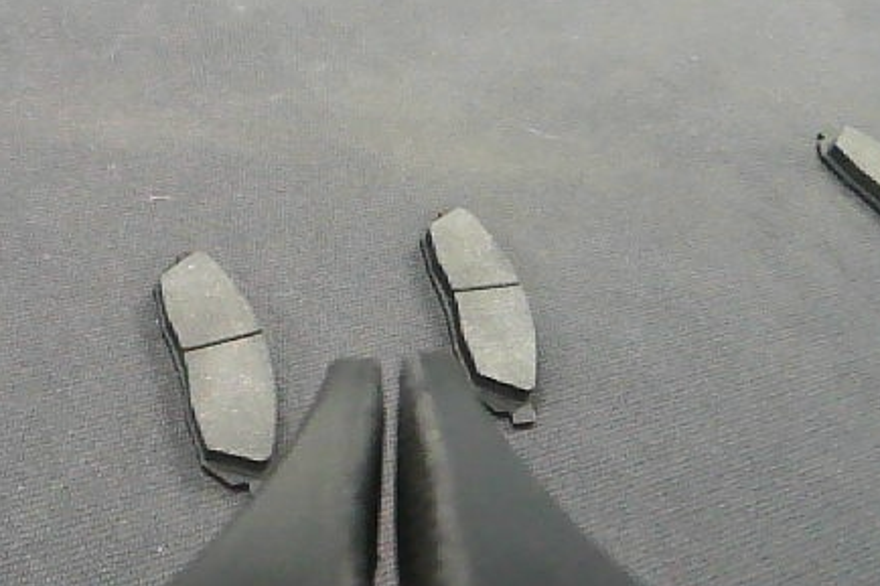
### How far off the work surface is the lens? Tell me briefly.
The lens's height over the work surface is 33.5 cm.

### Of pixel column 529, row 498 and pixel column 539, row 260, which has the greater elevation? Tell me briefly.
Of pixel column 529, row 498 and pixel column 539, row 260, pixel column 529, row 498 is higher.

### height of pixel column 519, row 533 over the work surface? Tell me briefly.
Pixel column 519, row 533 is 26.0 cm above the work surface.

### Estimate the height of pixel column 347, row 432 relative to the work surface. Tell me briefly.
Pixel column 347, row 432 is 24.5 cm above the work surface.

